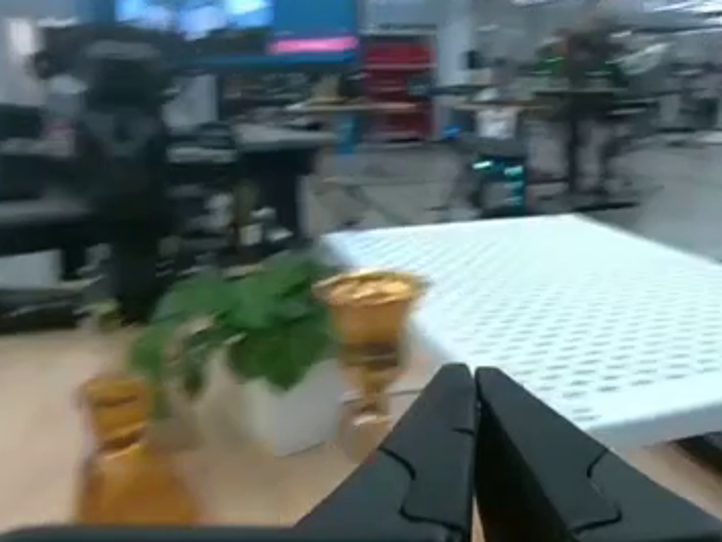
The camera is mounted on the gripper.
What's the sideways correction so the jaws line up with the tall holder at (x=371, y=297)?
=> 22 mm left
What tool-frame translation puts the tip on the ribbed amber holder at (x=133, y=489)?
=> 165 mm left / 184 mm down / 211 mm forward
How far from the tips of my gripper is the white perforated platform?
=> 216 mm
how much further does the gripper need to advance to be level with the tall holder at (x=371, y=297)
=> 86 mm
